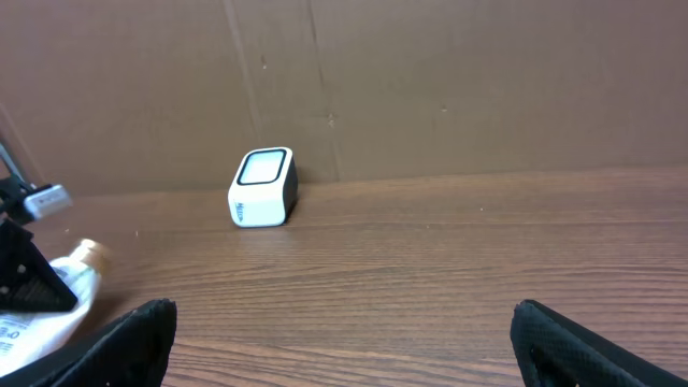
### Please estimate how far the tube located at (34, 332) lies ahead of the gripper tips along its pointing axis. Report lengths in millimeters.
Estimated 168 mm.

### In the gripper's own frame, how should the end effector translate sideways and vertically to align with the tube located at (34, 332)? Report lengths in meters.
It's 0.29 m to the left and 0.19 m down in the gripper's frame.

